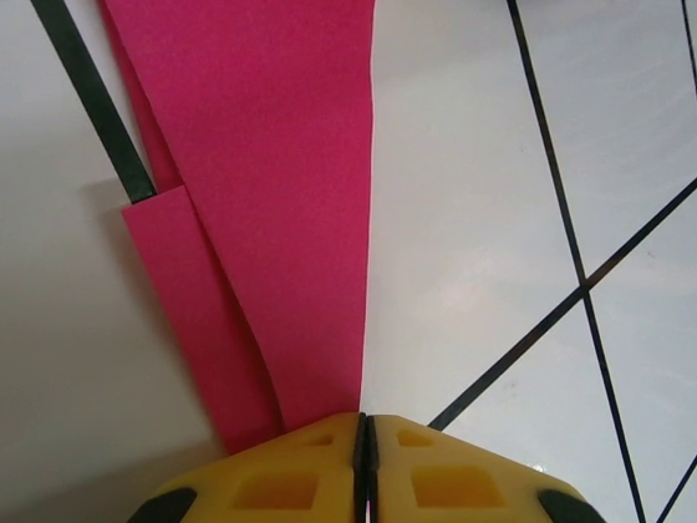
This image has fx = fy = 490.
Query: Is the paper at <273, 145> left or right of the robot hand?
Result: My answer: left.
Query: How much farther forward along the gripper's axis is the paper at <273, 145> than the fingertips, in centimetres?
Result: 1.4 centimeters or so.
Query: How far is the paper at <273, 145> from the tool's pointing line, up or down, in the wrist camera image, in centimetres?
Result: You need 5.2 centimeters up.
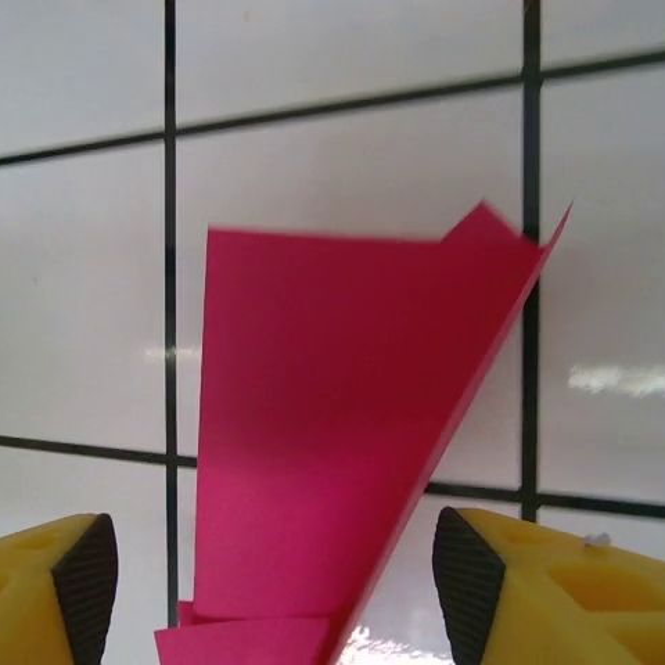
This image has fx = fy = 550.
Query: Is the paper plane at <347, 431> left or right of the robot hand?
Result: My answer: right.
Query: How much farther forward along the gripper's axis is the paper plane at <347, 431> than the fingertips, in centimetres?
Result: 3.9 centimeters or so.
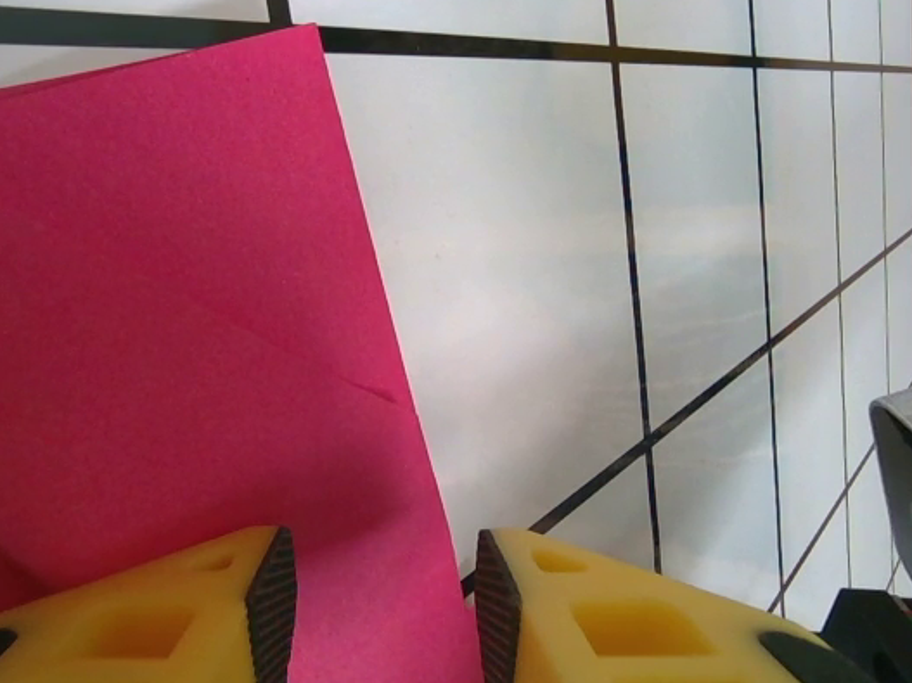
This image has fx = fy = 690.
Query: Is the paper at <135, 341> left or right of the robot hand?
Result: My answer: left.
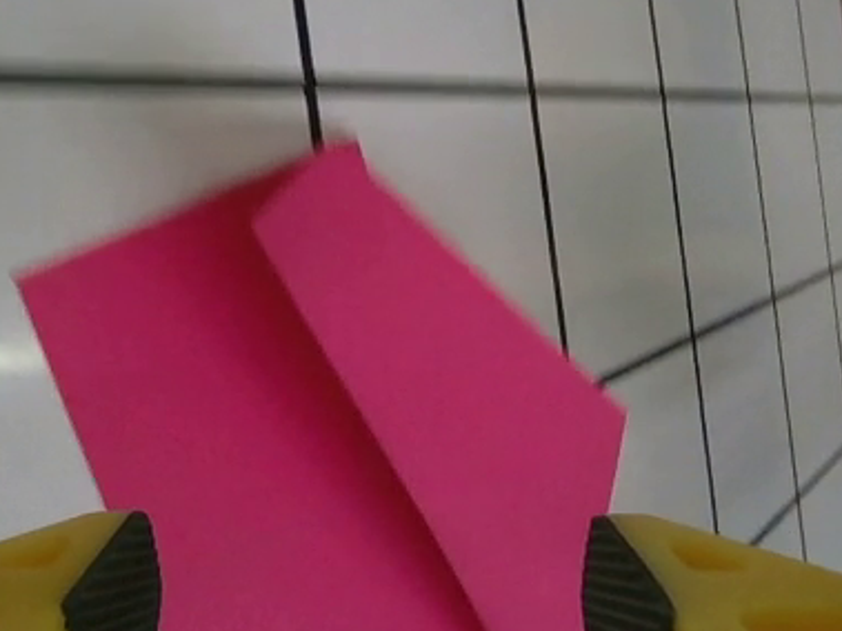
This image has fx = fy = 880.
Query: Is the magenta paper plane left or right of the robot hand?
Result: My answer: left.
